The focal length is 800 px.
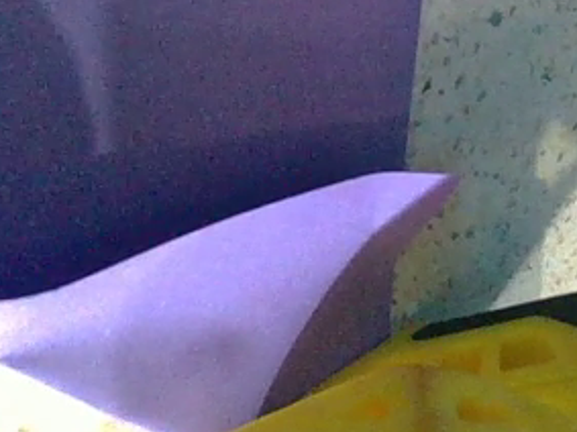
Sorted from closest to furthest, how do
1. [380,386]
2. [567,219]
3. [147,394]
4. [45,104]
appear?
[380,386]
[45,104]
[147,394]
[567,219]

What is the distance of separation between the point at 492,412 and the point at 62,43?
7.0 centimetres

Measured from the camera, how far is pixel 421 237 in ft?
0.530

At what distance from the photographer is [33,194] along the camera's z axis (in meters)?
0.111

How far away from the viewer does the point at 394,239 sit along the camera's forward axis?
6.02 inches

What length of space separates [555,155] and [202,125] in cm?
9.8

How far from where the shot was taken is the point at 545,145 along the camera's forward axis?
0.590ft

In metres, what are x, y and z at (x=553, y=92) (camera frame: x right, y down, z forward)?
(0.061, -0.028, 0.175)

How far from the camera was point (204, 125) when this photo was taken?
12.3 centimetres

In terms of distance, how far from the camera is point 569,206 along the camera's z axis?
0.194 meters

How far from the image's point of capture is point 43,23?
10.4 centimetres

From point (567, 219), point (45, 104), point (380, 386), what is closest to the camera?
point (380, 386)

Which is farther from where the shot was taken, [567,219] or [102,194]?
[567,219]

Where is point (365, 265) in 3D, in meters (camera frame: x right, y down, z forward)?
(0.015, 0.009, 0.149)

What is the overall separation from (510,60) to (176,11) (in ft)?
0.262

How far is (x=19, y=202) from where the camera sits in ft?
0.362

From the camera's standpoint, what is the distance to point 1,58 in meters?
0.103

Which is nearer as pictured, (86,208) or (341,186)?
(86,208)

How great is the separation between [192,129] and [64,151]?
19mm

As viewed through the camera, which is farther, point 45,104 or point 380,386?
point 45,104

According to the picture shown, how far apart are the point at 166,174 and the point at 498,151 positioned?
8.0 cm

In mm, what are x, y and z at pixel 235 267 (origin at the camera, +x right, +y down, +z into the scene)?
(-8, 8, 129)

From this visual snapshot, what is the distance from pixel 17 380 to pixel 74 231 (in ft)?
0.071
